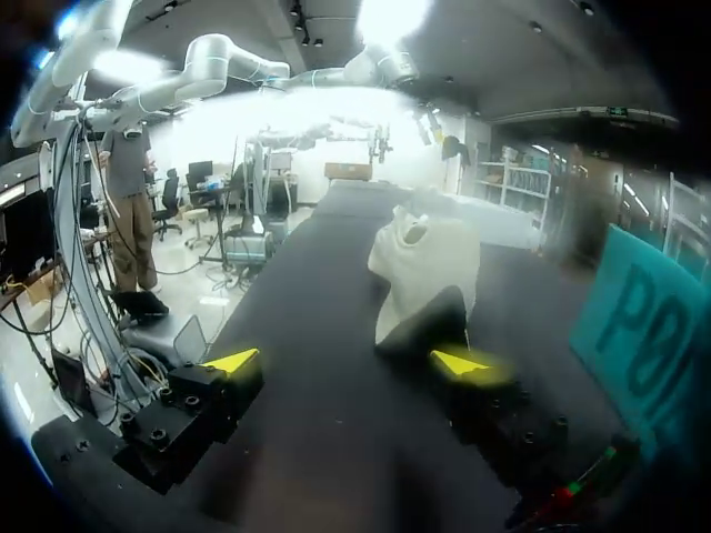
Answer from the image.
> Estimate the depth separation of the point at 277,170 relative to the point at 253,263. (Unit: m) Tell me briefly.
Around 2.37m, I think.
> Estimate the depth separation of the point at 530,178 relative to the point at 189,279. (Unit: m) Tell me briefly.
Around 0.85m, I think.
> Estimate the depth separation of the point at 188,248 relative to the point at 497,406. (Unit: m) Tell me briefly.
Around 2.49m, I think.
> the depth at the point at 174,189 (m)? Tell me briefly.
About 2.91m from the camera.
